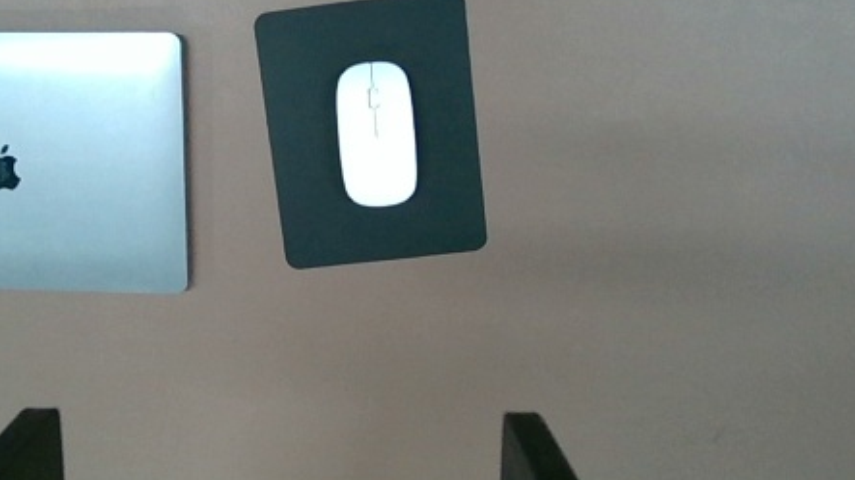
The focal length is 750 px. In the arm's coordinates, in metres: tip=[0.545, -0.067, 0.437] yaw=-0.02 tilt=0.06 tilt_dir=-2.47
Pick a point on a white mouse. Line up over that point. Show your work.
White mouse: at (371, 91)
Spot straight below the gripper: (342, 177)
Gap right in the picture ≈ 0.024 m
Gap up in the picture ≈ 0.067 m
Picture right, in the arm's axes = (cos(yaw), sin(yaw)) = (cos(-0.02), sin(-0.02)) = (1.000, -0.020)
Picture up, in the arm's axes = (-sin(yaw), cos(yaw)) = (0.020, 1.000)
Move = gap right × picture right + gap up × picture up = 0.024 × (1.000, -0.020) + 0.067 × (0.020, 1.000) = (0.025, 0.067) m
Target = tip + move = (0.545, -0.067) + (0.025, 0.067) = (0.570, 0.000) m
Distance to move = √(0.025² + 0.067²) = 0.072 m
Lined up to begin with (within 0.02 m)? 0.072 ≥ 0.02, so no
